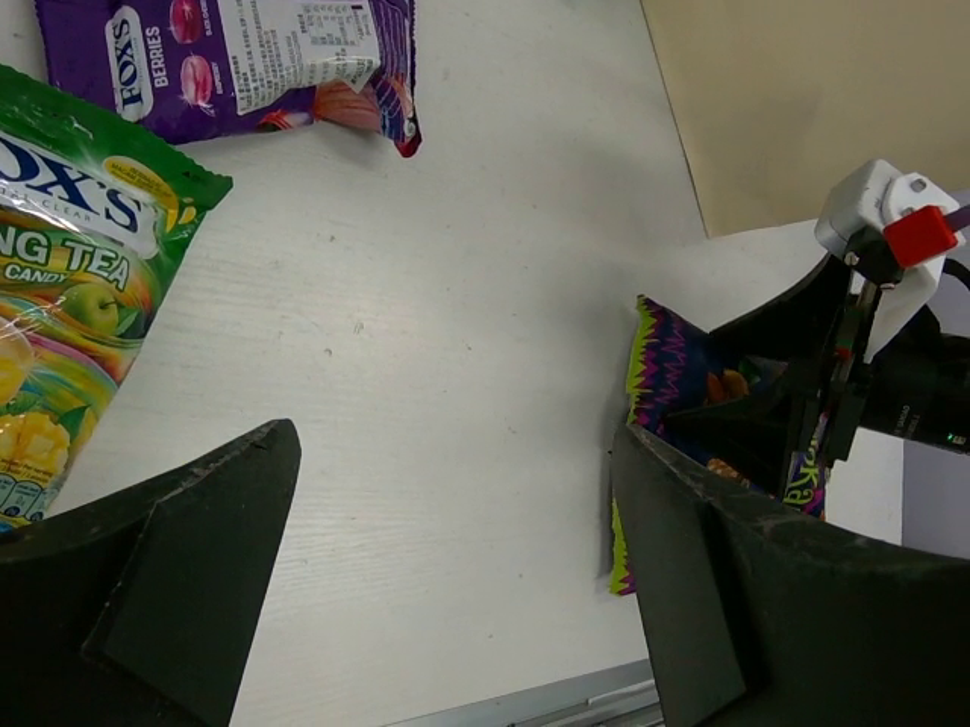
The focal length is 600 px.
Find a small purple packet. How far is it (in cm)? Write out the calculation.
Position in the image: (228, 53)
Endpoints: (49, 78), (414, 78)
Apparent size = 414 - 49 = 365 px
True size: about 14.1 cm
Depth = focal length * true size / apparent size = 600 * 14.1 / 365 = 23.2 cm
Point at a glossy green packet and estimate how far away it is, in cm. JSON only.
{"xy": [76, 288], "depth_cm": 19.9}
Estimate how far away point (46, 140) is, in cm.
20.5
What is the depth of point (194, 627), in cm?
9.7
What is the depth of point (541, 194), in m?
0.37
